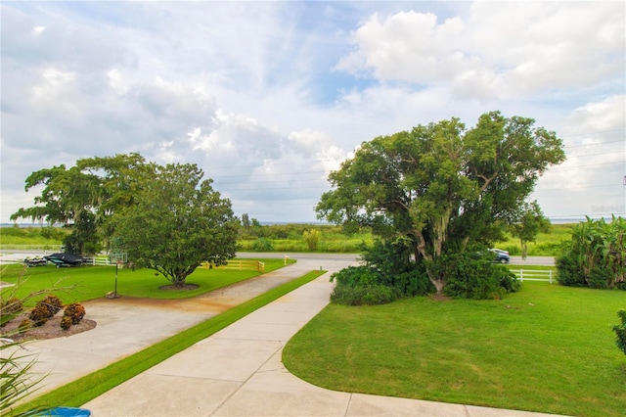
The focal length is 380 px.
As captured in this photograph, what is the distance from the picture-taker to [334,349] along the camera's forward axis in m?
9.24

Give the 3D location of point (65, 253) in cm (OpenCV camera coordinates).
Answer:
(-2112, 379, 3212)

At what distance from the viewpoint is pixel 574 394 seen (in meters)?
6.50

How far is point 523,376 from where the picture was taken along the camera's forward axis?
7.31m

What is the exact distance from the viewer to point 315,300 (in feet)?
53.5

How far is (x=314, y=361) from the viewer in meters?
8.41

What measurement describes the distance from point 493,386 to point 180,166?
18089 millimetres

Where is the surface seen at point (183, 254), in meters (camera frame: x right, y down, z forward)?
(-6.52, 2.34, 18.98)

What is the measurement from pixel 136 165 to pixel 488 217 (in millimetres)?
28528

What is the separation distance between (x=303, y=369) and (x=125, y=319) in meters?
8.64

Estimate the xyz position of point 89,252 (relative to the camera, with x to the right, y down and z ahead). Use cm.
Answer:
(-1936, 377, 3266)

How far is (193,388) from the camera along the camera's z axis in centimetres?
710

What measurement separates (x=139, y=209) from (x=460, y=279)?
1585 cm

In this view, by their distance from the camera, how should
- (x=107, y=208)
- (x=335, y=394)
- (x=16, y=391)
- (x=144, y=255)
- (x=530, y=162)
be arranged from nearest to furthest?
(x=16, y=391), (x=335, y=394), (x=530, y=162), (x=144, y=255), (x=107, y=208)

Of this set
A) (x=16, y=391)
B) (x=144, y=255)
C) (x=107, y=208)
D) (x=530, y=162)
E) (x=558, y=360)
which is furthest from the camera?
(x=107, y=208)

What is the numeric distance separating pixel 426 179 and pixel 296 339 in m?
8.16

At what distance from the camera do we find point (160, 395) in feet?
22.3

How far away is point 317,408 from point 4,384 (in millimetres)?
4625

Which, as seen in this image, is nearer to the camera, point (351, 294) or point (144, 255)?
point (351, 294)

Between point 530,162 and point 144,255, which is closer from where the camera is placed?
point 530,162

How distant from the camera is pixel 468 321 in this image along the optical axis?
38.1 ft

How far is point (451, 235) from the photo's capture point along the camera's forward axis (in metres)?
15.9

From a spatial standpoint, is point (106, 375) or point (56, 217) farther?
point (56, 217)
